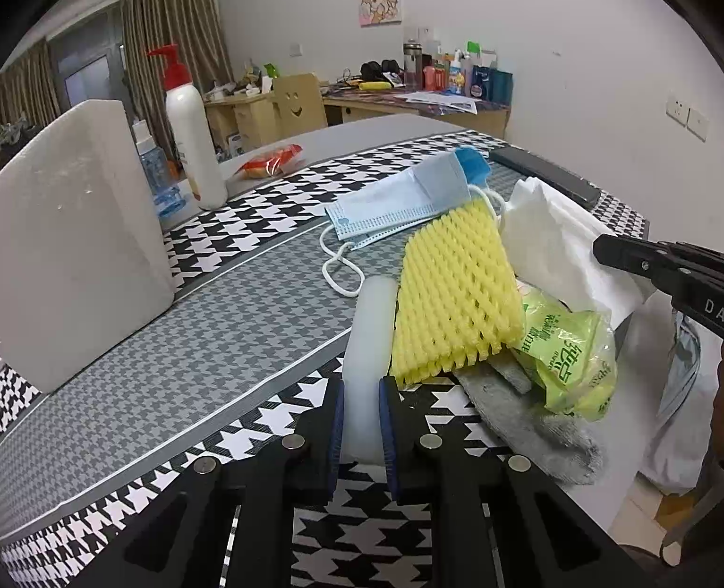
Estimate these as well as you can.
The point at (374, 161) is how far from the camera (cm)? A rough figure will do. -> 34 cm
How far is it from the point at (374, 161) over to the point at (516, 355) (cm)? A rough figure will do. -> 30 cm
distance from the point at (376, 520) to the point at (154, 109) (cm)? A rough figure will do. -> 378 cm
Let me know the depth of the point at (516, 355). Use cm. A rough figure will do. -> 11 cm
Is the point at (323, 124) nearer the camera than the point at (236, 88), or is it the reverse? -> the point at (323, 124)
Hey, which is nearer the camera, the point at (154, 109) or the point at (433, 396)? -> the point at (433, 396)
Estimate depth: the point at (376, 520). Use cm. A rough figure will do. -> 9 cm
